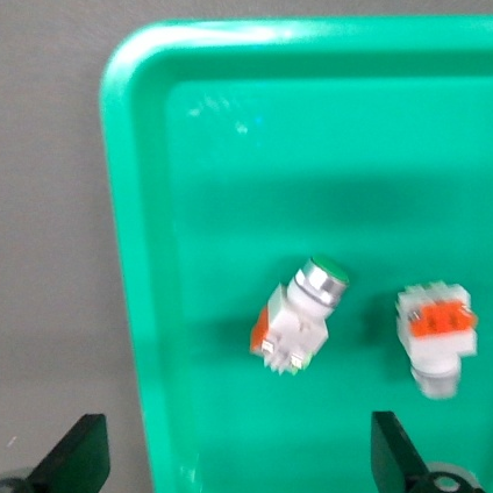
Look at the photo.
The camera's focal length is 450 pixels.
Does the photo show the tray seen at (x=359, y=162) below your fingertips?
no

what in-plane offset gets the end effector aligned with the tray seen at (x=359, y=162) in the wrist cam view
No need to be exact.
2 inches to the right, 5 inches up

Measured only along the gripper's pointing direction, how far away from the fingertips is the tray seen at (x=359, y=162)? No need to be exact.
4 inches

